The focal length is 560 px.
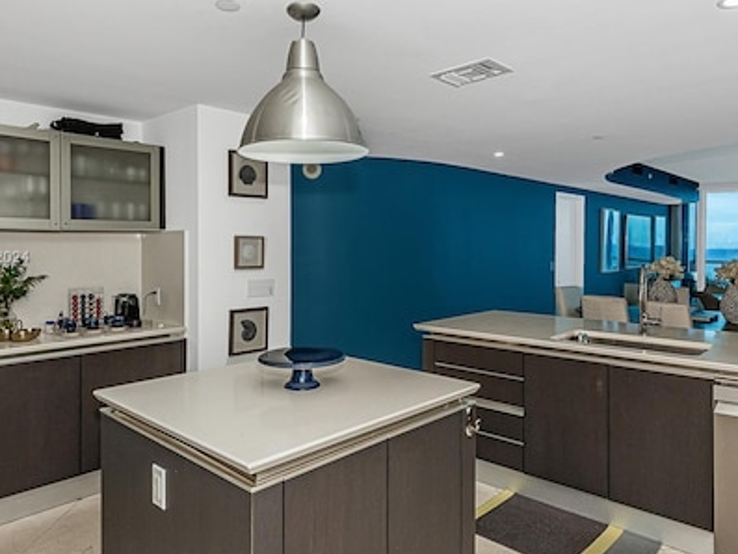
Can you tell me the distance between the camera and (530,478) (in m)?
3.19

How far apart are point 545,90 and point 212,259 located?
2.21 metres

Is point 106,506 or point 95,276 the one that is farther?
point 95,276

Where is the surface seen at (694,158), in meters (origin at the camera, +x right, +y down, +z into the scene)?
(4.11, -1.49, 6.92)

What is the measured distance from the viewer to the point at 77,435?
3208mm

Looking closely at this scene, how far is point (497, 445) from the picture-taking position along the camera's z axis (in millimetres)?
3299

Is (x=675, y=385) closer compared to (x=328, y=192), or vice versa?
(x=675, y=385)

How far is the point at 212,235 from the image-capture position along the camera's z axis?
11.6ft

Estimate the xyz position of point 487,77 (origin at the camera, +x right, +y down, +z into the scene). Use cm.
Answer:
(61, -102, 281)

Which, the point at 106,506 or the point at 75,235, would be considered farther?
the point at 75,235

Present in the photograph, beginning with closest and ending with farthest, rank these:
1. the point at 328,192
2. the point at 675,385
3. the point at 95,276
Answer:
the point at 675,385
the point at 95,276
the point at 328,192

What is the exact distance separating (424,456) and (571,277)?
7.14m

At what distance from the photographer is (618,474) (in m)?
2.80

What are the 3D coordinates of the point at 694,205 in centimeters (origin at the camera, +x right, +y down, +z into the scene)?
(635, -140, 1073)

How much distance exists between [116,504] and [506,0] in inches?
86.7

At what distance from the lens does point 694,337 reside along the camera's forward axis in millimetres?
2982

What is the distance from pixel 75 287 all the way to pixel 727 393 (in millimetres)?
3712

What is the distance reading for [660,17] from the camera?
206 cm

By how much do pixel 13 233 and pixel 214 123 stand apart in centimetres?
137

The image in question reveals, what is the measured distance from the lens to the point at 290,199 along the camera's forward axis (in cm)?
411

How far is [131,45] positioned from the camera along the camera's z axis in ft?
8.00

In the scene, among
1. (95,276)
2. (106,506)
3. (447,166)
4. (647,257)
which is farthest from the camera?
(647,257)

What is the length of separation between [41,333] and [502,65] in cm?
304
